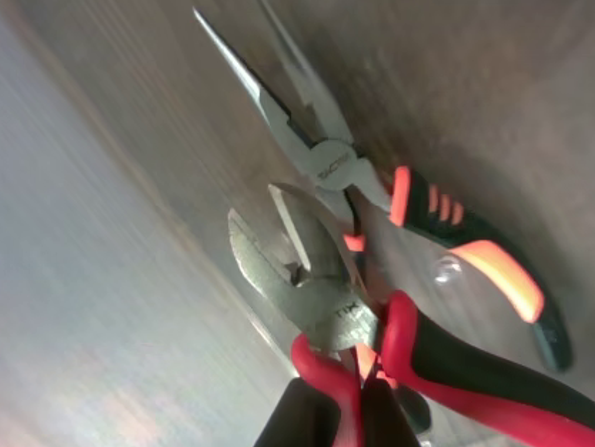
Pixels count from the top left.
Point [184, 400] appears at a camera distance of 22.1 cm.
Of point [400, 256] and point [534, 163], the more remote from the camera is point [400, 256].
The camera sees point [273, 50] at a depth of 15.1 cm.
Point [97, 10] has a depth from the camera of 15.7 cm.
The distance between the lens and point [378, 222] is 16.5 cm.
